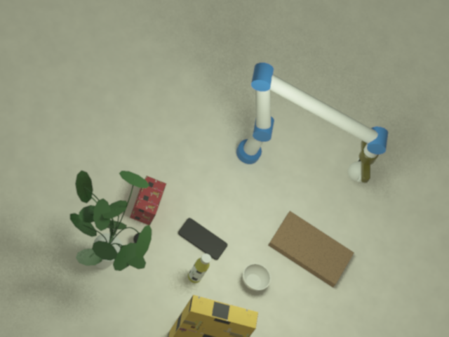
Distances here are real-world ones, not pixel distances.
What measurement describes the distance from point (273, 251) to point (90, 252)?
0.67m

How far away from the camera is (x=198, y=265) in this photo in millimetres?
5219

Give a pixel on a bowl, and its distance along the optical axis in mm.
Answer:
[256, 276], 5373 mm

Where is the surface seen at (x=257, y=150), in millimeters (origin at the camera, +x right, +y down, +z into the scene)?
(109, -59, 5538)

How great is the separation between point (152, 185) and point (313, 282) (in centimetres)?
60.8

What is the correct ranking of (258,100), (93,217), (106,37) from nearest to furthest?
1. (93,217)
2. (258,100)
3. (106,37)

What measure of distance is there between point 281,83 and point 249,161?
42.5 cm

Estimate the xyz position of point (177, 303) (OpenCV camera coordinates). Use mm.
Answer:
(-145, 419, 5253)

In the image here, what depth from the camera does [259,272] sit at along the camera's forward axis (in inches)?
211.56

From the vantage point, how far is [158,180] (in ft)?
17.56

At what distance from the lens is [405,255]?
18.296 feet

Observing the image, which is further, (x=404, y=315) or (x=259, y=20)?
(x=259, y=20)

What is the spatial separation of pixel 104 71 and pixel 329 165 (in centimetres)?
81.3

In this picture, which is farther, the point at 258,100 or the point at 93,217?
the point at 258,100

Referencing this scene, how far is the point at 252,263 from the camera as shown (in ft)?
17.56

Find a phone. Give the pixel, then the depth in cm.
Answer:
(203, 239), 537.8 cm

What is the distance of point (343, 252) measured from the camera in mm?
5484

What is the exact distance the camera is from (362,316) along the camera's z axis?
5.42 metres

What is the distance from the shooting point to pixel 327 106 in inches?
208.17
